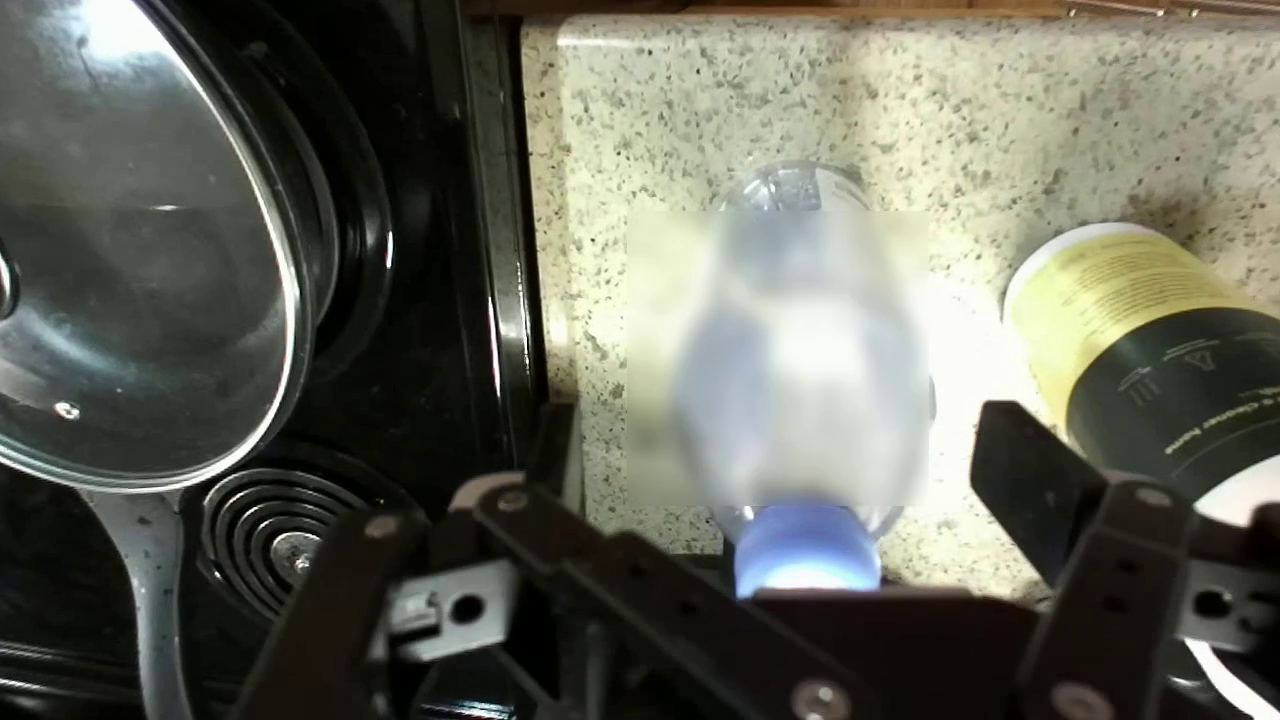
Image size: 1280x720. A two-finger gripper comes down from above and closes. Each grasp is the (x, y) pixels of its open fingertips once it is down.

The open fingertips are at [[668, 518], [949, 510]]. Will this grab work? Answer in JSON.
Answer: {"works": true}

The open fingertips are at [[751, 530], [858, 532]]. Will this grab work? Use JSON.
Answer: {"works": false, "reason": "too_narrow"}

